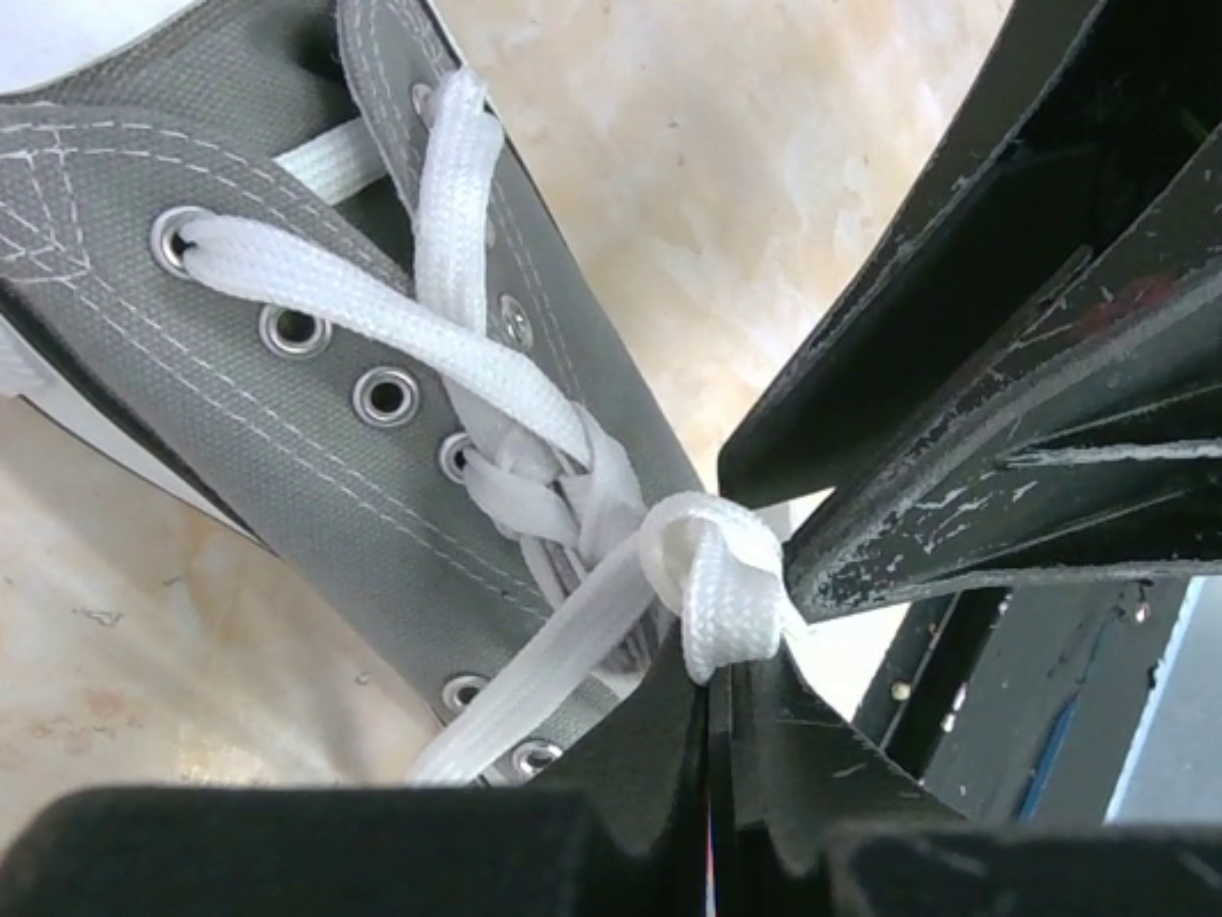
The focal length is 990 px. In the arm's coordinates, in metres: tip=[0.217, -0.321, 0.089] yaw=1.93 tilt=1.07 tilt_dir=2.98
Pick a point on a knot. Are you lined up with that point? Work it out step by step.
Knot: pixel (707, 544)
Spot straight below the gripper: (481, 592)
Gap right in the image ≈ -0.018 m, after correcting for the viewing angle (in raw pixels, the point is right of the landing spot)
Gap up in the image ≈ 0.013 m
Image right, in the arm's axes = (cos(yaw), sin(yaw)) = (cos(1.93), sin(1.93)) = (-0.352, 0.936)
Image up, in the arm's axes = (-sin(yaw), cos(yaw)) = (-0.936, -0.352)
Move = gap right × image right + gap up × image up = -0.018 × (-0.352, 0.936) + 0.013 × (-0.936, -0.352) = (-0.006, -0.021) m
Target = tip + move = (0.217, -0.321) + (-0.006, -0.021) = (0.211, -0.342) m
Length of the move = √((-0.006)² + (-0.021)²) = 0.022 m
Lined up (within 0.02 m)? 0.022 ≥ 0.02, so no
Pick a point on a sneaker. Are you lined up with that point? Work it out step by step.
Sneaker: pixel (186, 200)
Spot straight below the gripper: (481, 592)
Gap right in the image ≈ -0.068 m
Gap up in the image ≈ 0.056 m
Image right, in the arm's axes = (cos(yaw), sin(yaw)) = (cos(1.93), sin(1.93)) = (-0.352, 0.936)
Image up, in the arm's axes = (-sin(yaw), cos(yaw)) = (-0.936, -0.352)
Move = gap right × image right + gap up × image up = -0.068 × (-0.352, 0.936) + 0.056 × (-0.936, -0.352) = (-0.028, -0.083) m
Target = tip + move = (0.217, -0.321) + (-0.028, -0.083) = (0.189, -0.404) m
Length of the move = √((-0.028)² + (-0.083)²) = 0.088 m
Lined up (within 0.02 m)? 0.088 ≥ 0.02, so no
